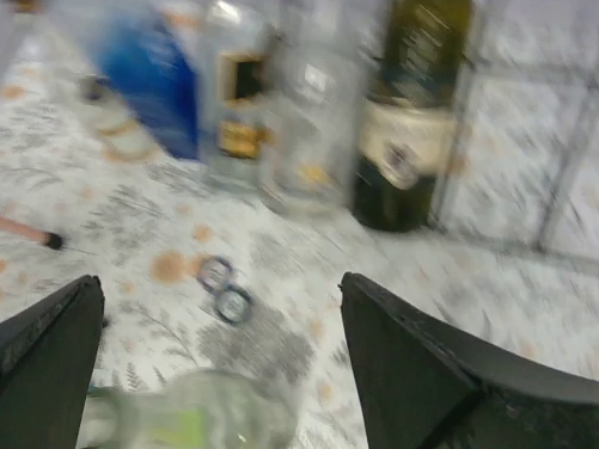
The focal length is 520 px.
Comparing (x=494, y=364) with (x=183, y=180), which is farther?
(x=183, y=180)

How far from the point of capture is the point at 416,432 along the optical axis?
9.5 cm

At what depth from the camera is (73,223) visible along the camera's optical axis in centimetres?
60.9

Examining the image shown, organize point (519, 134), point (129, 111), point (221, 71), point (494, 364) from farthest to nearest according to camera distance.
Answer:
1. point (519, 134)
2. point (129, 111)
3. point (221, 71)
4. point (494, 364)

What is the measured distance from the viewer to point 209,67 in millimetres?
484

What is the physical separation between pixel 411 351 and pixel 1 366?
7.1 cm

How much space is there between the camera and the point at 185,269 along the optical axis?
0.56m

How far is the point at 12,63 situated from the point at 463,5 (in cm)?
64.7

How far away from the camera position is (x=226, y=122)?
502 millimetres

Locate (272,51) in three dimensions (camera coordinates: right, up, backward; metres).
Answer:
(-0.026, 0.157, -0.471)

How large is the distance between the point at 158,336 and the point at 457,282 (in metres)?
0.30

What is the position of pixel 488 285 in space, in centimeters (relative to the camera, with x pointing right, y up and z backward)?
(17.1, -5.6, -50.3)

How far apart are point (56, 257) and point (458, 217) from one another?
45.5 cm

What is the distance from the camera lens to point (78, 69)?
479mm

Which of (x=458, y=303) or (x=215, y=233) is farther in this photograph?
(x=215, y=233)

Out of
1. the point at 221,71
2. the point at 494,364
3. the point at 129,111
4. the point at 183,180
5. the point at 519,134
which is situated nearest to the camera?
the point at 494,364

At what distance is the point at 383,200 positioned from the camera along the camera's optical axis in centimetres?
47.6

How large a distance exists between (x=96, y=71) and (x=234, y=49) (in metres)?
0.14

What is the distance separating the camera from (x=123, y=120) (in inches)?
21.34

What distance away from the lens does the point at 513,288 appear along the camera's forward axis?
0.50 meters

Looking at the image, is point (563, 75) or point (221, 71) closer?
point (221, 71)

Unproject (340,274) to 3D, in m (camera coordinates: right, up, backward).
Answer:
(0.039, -0.050, -0.530)

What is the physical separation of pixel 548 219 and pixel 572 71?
0.539 feet
